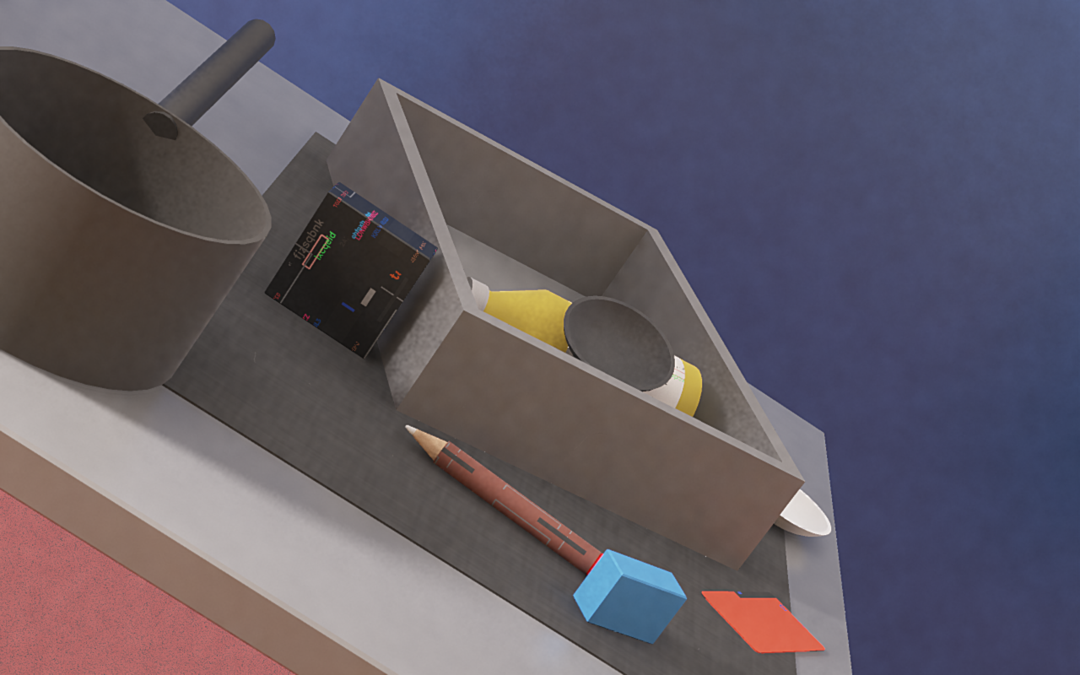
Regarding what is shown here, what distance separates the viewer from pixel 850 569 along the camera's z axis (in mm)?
3855

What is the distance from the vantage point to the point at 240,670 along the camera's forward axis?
9.095ft

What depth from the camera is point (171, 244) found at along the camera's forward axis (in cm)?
100.0

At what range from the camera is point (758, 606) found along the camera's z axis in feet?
4.28

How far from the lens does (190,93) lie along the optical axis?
1.17 m

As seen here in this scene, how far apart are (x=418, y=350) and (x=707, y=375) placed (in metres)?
0.28

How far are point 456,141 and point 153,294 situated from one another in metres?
0.57

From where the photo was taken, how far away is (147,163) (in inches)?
44.99

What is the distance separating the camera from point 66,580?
106.70 inches

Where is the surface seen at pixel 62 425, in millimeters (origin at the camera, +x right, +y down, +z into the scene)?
(-225, 42, 982)

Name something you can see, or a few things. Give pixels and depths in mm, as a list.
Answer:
- bowl (618,342): 1375 mm
- block (629,596): 1137 mm

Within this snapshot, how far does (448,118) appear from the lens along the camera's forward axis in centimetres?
155.7

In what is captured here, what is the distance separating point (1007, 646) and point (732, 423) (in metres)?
2.61

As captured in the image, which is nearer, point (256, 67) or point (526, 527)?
point (526, 527)

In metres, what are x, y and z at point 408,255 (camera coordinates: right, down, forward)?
(-0.079, -0.049, 1.247)

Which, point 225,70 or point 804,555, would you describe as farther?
point 804,555

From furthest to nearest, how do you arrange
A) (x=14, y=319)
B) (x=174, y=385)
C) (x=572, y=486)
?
1. (x=572, y=486)
2. (x=174, y=385)
3. (x=14, y=319)

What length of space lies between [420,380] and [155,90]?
0.37 metres
